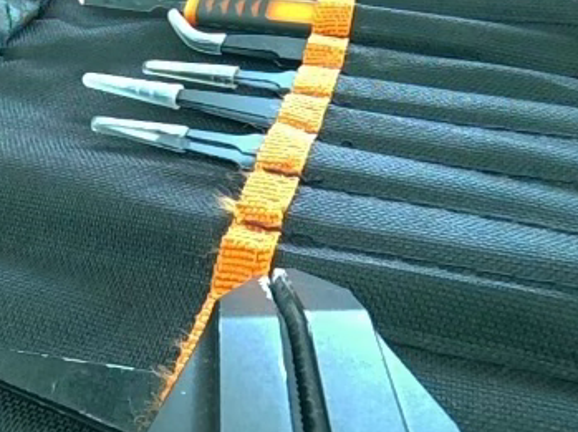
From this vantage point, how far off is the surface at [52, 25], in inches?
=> 7.4 in
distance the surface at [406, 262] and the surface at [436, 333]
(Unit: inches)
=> 0.6 in
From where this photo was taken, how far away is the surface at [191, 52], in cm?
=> 17.7 cm
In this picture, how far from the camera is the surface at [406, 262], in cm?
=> 13.5 cm
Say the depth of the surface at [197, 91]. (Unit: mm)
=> 165 mm
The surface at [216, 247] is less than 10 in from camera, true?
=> yep
